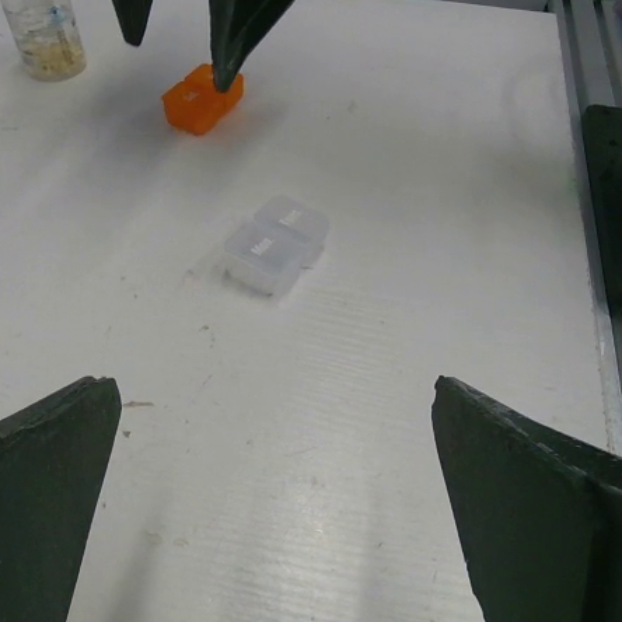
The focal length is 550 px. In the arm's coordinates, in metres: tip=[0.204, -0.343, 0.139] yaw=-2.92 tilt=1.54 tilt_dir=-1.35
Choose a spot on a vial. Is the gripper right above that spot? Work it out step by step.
Vial: at (38, 10)
Where the gripper would land: (275, 531)
Gap right in the picture ≈ -0.180 m
Gap up in the picture ≈ 0.358 m
Picture right, in the arm's axes = (cos(yaw), sin(yaw)) = (cos(-2.92), sin(-2.92)) = (-0.976, -0.220)
Picture up, in the arm's axes = (-sin(yaw), cos(yaw)) = (0.220, -0.976)
Move = gap right · picture right + gap up · picture up = -0.180 · (-0.976, -0.220) + 0.358 · (0.220, -0.976) = (0.254, -0.310) m
New position = tip + move = (0.204, -0.343) + (0.254, -0.310) = (0.458, -0.653) m
Distance to move = √(0.254² + (-0.310)²) = 0.401 m
Lined up (within 0.02 m)? 0.401 ≥ 0.02, so no
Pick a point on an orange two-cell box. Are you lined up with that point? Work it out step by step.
Orange two-cell box: at (194, 105)
Where the gripper would land: (275, 531)
Gap right in the picture ≈ -0.061 m
Gap up in the picture ≈ 0.293 m
Picture right, in the arm's axes = (cos(yaw), sin(yaw)) = (cos(-2.92), sin(-2.92)) = (-0.976, -0.220)
Picture up, in the arm's axes = (-sin(yaw), cos(yaw)) = (0.220, -0.976)
Move = gap right · picture right + gap up · picture up = -0.061 · (-0.976, -0.220) + 0.293 · (0.220, -0.976) = (0.124, -0.273) m
New position = tip + move = (0.204, -0.343) + (0.124, -0.273) = (0.328, -0.616) m
Distance to move = √(0.124² + (-0.273)²) = 0.300 m
Lined up (within 0.02 m)? 0.300 ≥ 0.02, so no
